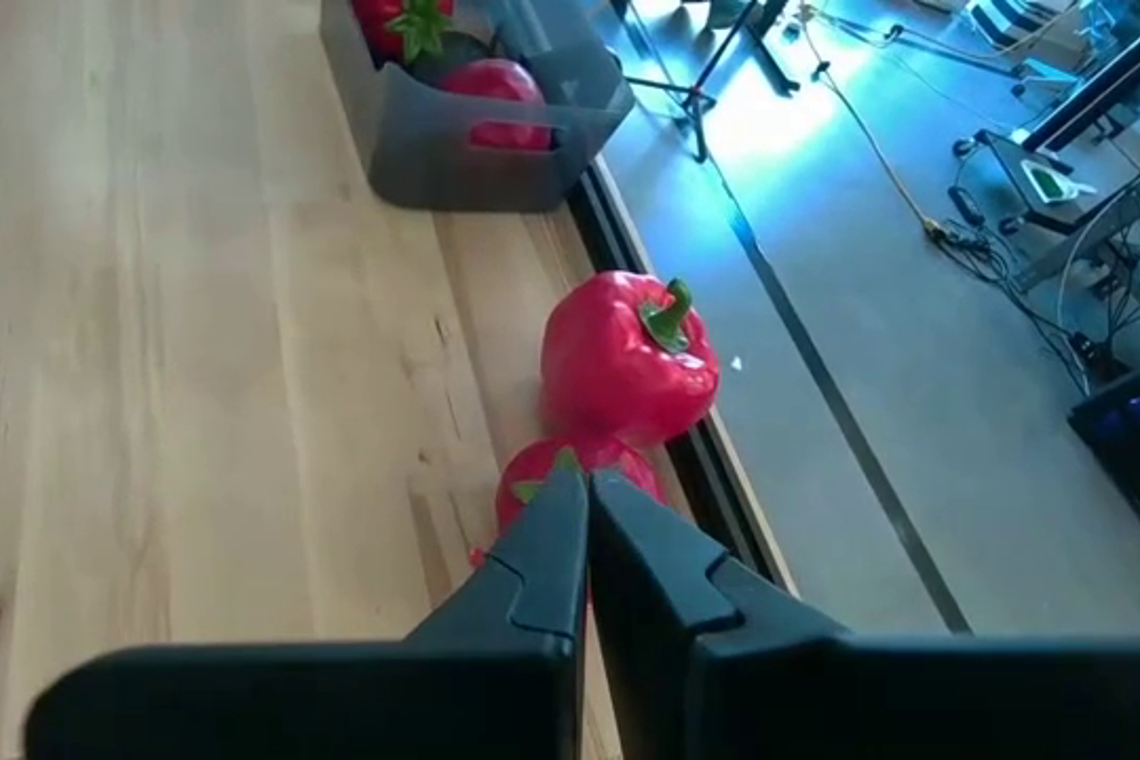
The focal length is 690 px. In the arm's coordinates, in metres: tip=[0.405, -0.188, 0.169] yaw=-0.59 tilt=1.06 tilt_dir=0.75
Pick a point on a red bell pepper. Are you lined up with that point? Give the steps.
Red bell pepper: pixel (628, 364)
Spot straight below the gripper: (373, 715)
Gap right in the picture ≈ 0.071 m
Gap up in the picture ≈ 0.124 m
Picture right, in the arm's axes = (cos(yaw), sin(yaw)) = (cos(-0.59), sin(-0.59)) = (0.831, -0.556)
Picture up, in the arm's axes = (-sin(yaw), cos(yaw)) = (0.556, 0.831)
Move = gap right * picture right + gap up * picture up = 0.071 * (0.831, -0.556) + 0.124 * (0.556, 0.831) = (0.128, 0.064) m
New position = tip + move = (0.405, -0.188) + (0.128, 0.064) = (0.533, -0.124) m
Length of the move = sqrt(0.128^2 + 0.064^2) = 0.143 m
Lined up (within 0.02 m)? 0.143 >= 0.02, so no
